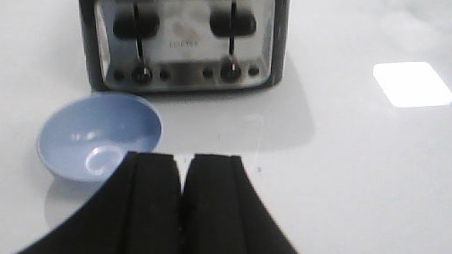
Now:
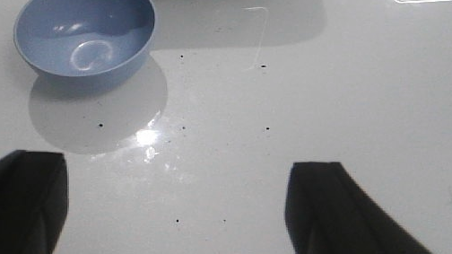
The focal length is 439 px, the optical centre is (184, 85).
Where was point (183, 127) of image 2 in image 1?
hidden
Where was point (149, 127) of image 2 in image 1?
hidden
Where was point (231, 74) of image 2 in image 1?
hidden
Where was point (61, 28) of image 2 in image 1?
[78, 137]
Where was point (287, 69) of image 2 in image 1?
[280, 175]
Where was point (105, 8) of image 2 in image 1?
[117, 120]
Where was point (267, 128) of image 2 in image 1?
hidden
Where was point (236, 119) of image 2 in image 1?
hidden
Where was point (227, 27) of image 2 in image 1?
[225, 136]
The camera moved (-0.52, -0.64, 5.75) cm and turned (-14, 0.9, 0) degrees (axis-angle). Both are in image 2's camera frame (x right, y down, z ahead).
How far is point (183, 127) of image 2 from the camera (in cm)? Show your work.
In image 1: hidden, so can't triangulate
Depth by eye ≈ 41.4 cm
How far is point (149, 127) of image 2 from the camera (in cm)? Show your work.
In image 1: hidden, so can't triangulate
Depth by eye ≈ 41.4 cm
